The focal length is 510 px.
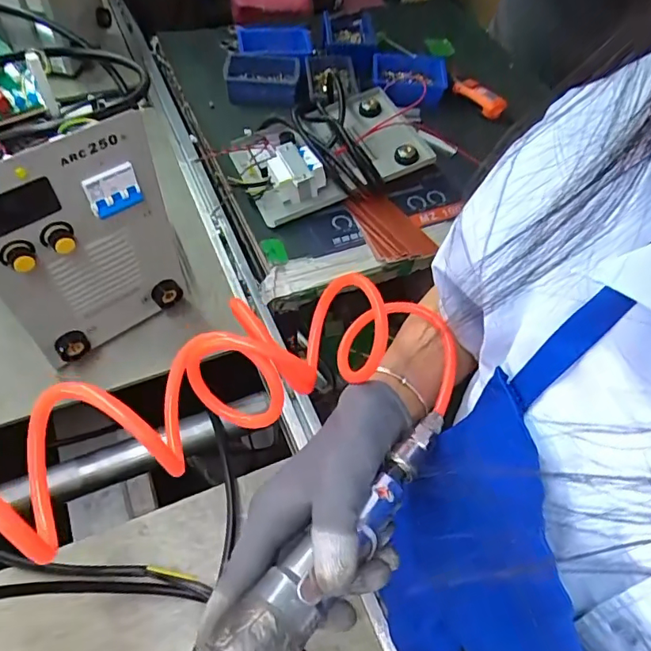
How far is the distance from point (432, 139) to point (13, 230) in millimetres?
725

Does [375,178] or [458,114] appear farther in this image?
[458,114]

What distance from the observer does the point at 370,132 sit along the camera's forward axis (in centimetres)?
83.9

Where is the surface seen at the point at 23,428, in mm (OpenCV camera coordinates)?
(-391, 134, 666)

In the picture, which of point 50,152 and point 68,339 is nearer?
point 50,152

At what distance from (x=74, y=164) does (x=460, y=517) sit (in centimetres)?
46.7

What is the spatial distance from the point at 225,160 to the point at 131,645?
70.0 cm

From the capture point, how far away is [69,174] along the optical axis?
1.647 feet

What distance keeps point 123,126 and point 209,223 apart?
0.360 m

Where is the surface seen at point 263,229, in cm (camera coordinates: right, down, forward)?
(-9.8, -15.1, 80.8)

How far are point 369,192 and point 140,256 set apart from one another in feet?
1.296

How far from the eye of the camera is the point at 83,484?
2.072 ft

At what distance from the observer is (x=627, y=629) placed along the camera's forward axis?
229 mm

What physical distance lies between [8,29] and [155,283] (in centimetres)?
77.2

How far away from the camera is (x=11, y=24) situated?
1021 mm

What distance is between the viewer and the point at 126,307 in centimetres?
68.4

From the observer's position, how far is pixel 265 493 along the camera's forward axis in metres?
0.317

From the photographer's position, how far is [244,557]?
299mm

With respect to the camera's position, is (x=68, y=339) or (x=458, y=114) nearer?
(x=68, y=339)

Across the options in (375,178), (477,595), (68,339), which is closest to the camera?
(477,595)

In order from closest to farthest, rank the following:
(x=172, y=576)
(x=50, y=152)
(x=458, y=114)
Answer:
1. (x=50, y=152)
2. (x=172, y=576)
3. (x=458, y=114)

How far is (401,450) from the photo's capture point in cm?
34.7

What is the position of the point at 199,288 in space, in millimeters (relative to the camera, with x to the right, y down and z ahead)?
(-191, -56, 782)
